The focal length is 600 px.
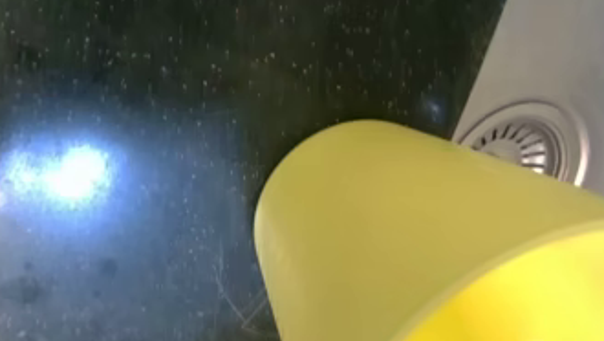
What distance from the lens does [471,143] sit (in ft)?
0.61

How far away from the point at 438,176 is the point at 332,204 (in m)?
0.02

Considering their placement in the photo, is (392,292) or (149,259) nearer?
(392,292)

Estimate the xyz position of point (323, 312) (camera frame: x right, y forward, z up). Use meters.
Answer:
(0.003, 0.107, -0.025)

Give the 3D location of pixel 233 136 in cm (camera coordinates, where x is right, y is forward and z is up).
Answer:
(-1.9, 15.8, 0.9)

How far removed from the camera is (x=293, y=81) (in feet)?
0.52

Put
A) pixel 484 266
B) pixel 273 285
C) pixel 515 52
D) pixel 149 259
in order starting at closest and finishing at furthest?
pixel 484 266 → pixel 273 285 → pixel 149 259 → pixel 515 52

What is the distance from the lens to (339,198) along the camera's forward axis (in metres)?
0.13

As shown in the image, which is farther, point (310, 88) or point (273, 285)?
point (310, 88)

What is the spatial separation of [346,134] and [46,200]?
0.261 feet

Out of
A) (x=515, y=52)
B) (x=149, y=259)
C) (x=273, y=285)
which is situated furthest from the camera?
(x=515, y=52)

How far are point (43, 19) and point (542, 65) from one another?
0.14 m

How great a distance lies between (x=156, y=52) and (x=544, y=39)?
112 mm

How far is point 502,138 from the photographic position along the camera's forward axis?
0.622ft

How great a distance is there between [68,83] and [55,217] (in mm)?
35

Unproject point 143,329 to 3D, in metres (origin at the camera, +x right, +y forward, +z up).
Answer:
(-0.046, 0.167, -0.046)

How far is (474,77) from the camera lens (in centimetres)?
18.1

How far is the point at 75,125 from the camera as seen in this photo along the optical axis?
14.1 centimetres

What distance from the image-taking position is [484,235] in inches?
3.76

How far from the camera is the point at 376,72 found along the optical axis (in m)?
0.17

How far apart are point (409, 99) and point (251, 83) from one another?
0.05 meters

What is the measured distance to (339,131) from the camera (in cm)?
16.3

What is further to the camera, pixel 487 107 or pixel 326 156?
pixel 487 107
